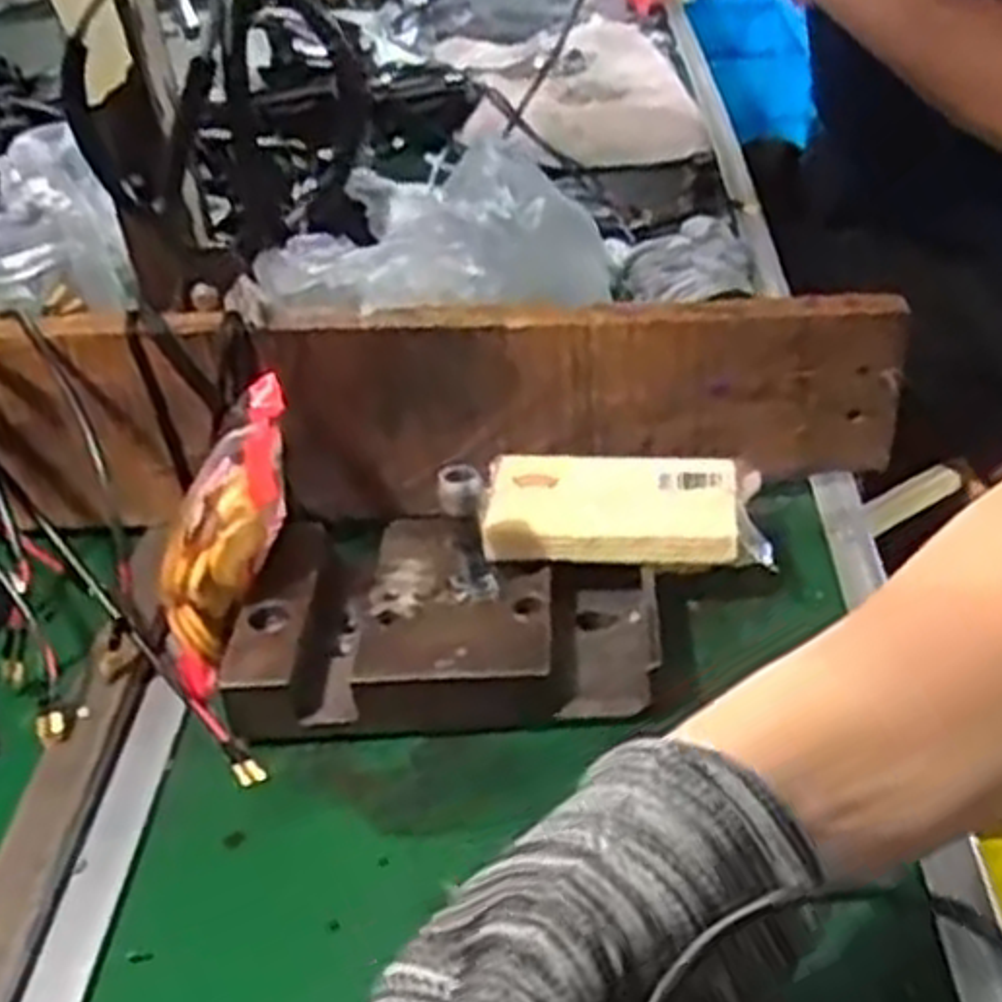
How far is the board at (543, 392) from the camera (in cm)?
52.2
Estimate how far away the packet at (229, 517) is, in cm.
47.2
